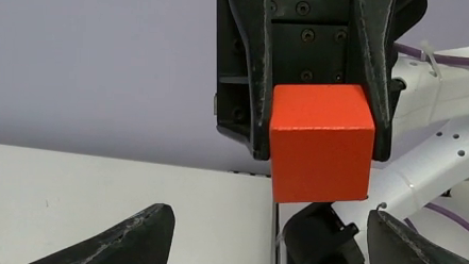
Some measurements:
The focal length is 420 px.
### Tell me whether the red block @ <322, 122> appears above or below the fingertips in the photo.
Above.

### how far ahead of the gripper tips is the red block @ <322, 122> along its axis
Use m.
About 0.007m.

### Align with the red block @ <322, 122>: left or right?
Right.

